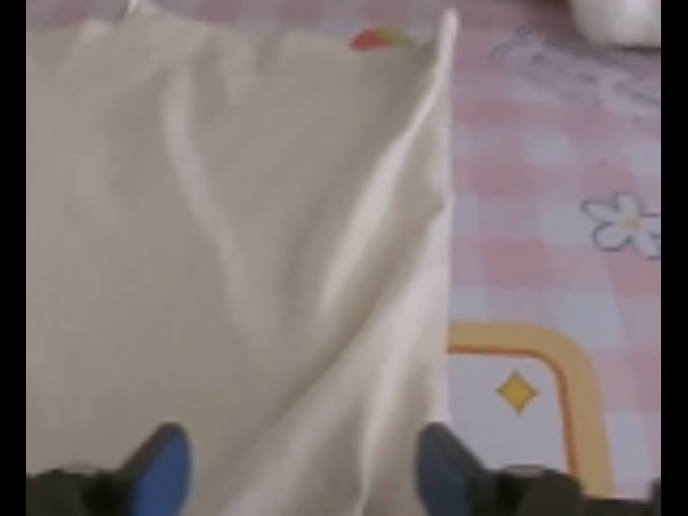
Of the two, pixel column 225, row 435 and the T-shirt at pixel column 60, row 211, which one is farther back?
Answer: The T-shirt at pixel column 60, row 211.
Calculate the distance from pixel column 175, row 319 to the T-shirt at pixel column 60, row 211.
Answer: About 9 cm.
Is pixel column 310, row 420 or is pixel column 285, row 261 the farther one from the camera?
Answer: Pixel column 285, row 261.
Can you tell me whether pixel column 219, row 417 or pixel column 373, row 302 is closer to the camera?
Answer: Pixel column 219, row 417.
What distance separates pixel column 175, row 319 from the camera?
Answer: About 23 cm.
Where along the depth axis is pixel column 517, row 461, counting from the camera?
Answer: About 21 cm.
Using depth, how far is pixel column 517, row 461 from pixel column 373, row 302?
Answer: About 7 cm.
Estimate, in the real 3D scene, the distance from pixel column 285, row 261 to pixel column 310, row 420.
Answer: About 7 cm.
